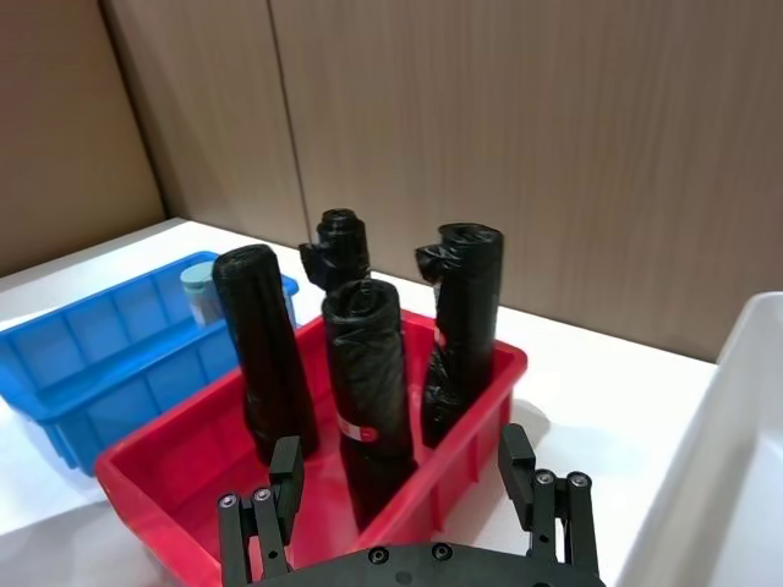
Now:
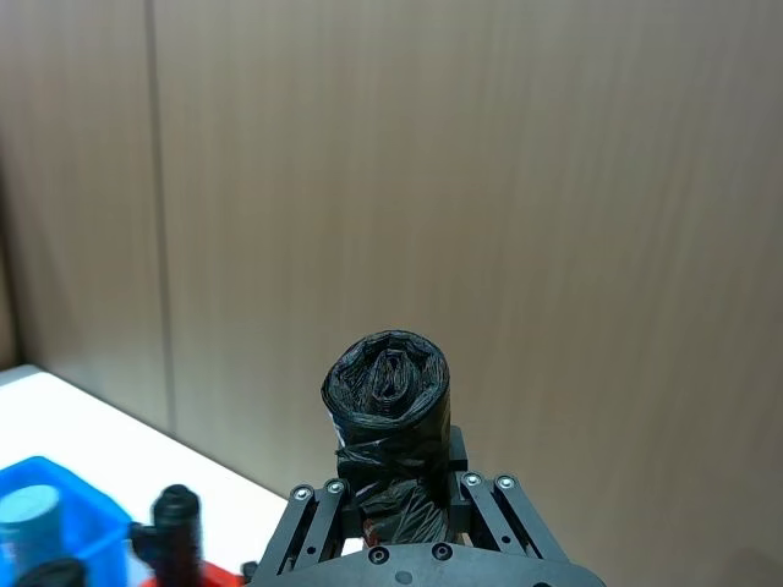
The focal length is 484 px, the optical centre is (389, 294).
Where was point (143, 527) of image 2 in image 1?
[312, 244]
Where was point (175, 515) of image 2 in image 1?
[340, 226]
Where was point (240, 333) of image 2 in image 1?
[365, 116]
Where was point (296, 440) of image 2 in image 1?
[435, 218]
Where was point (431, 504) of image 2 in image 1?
moved
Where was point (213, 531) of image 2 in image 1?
hidden
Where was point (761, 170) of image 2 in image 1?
out of view
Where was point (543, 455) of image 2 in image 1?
[734, 147]
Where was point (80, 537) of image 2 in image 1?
hidden
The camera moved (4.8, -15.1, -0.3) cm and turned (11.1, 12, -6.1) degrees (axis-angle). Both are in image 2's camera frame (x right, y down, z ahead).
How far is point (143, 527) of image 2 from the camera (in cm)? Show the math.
Same point in image 1: (312, 244)
Lens distortion: small
Corrected for the turn = (312, 244) rotated by (-11.1, -12, 6.1) degrees = (204, 324)
Parallax in y = 324 - 527 = -203 px
Pixels from centre = 324 - 294 = 30 px
Depth = (focal length · move down - pixels from centre · move ahead) / parallax = (484 · (-15.1) - 30 · (-0.3)) / (-203) = (-7308.4 - (-9)) / (-203) = -7299.4 / (-203) = 36.0 cm
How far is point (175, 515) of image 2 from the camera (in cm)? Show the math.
Same point in image 1: (340, 226)
Lens distortion: small
Corrected for the turn = (340, 226) rotated by (-11.1, -12, 6.1) degrees = (238, 309)
Parallax in y = 309 - 515 = -206 px
Pixels from centre = 309 - 294 = 15 px
Depth = (focal length · move down - pixels from centre · move ahead) / parallax = (484 · (-15.1) - 15 · (-0.3)) / (-206) = (-7308.4 - (-4.5)) / (-206) = -7303.9 / (-206) = 35.5 cm
